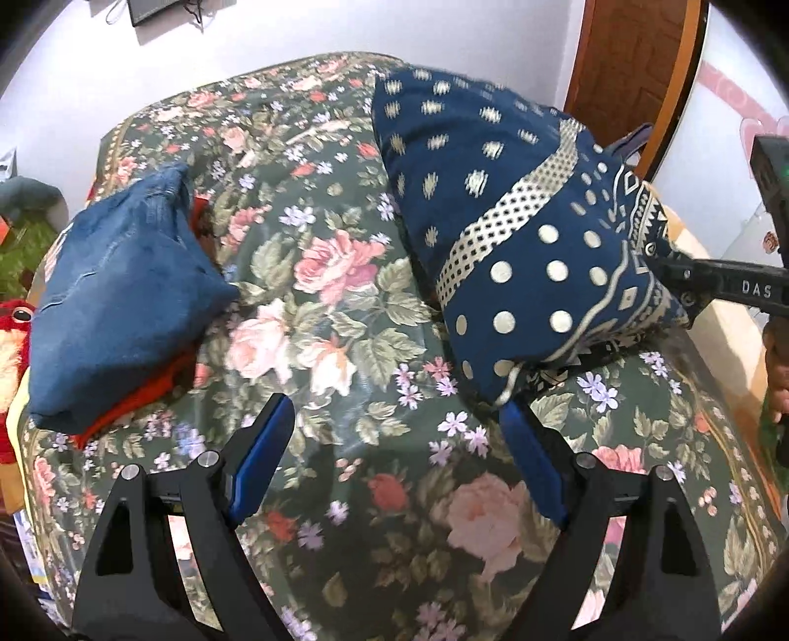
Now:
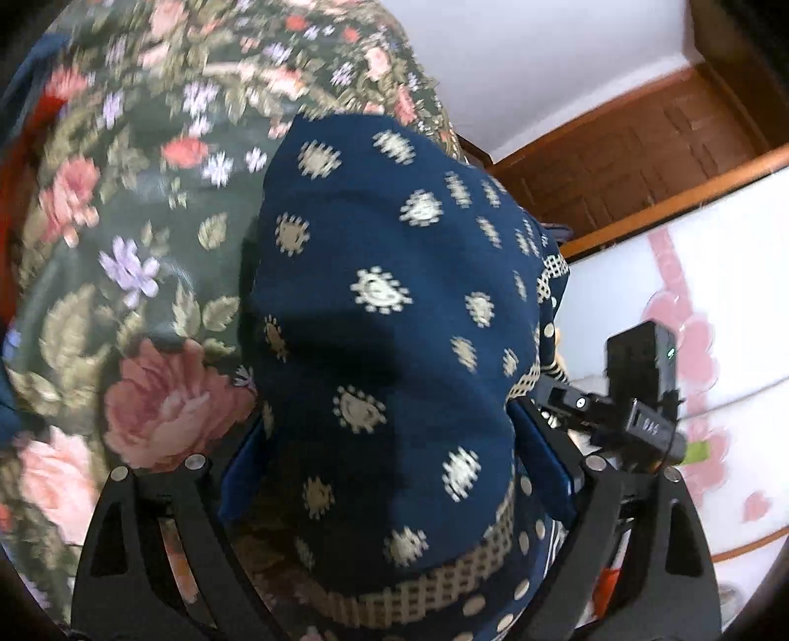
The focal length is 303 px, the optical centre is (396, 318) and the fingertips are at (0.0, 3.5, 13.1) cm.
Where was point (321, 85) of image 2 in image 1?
[357, 116]
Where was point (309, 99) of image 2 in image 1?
[354, 123]
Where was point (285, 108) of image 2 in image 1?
[344, 133]
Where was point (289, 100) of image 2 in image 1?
[343, 129]
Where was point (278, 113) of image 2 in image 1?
[340, 136]
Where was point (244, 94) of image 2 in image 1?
[317, 139]
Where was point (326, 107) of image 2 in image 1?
[365, 122]
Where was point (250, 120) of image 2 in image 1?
[328, 145]
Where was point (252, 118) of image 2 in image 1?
[329, 144]
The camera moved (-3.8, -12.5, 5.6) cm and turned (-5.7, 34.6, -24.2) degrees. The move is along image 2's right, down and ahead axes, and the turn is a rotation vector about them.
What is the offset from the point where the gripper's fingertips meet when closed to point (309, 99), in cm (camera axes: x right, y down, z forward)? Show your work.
Match in image 1: (354, 123)
Lens distortion: too large to triangulate
Depth ≈ 14.8 cm
Right of the camera ≈ -5.4 cm
Down from the camera ≈ -13.8 cm
Offset = (right, down, depth) - fingertips = (-5.4, -13.8, 14.8) - (0.0, 3.5, 13.1) = (-5.4, -17.3, 1.7) cm
Between the fingers? no
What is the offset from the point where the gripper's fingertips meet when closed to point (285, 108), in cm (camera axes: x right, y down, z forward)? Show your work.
Match in image 1: (344, 133)
Lens distortion: too large to triangulate
Depth ≈ 13.4 cm
Right of the camera ≈ -6.3 cm
Down from the camera ≈ -12.0 cm
Offset = (right, down, depth) - fingertips = (-6.3, -12.0, 13.4) - (0.0, 3.5, 13.1) = (-6.3, -15.5, 0.3) cm
Between the fingers? no
